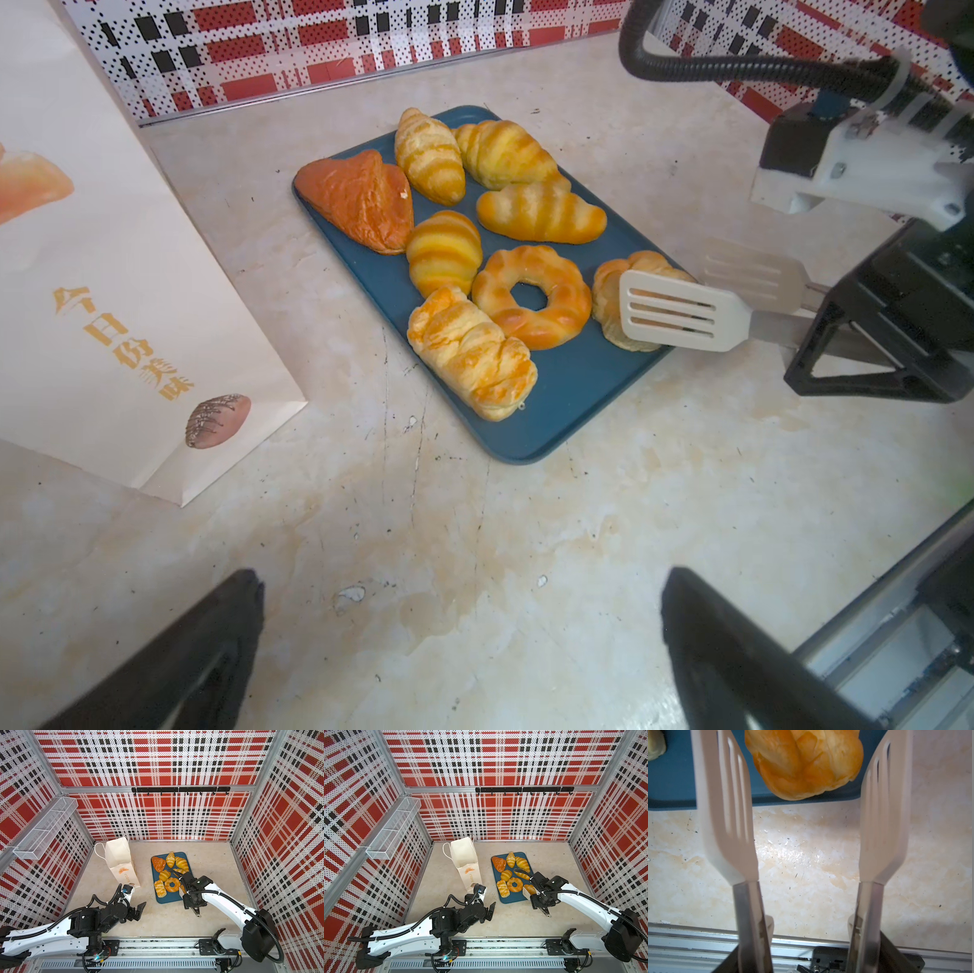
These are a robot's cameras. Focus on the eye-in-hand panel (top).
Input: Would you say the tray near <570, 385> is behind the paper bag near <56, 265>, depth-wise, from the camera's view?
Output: Yep.
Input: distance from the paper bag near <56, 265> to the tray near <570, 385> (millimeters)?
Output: About 316mm.
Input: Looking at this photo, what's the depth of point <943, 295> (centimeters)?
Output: About 18.3cm.
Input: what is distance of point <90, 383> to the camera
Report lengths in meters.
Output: About 0.179m.
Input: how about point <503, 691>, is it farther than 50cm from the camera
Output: Nope.
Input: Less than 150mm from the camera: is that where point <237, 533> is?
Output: Nope.
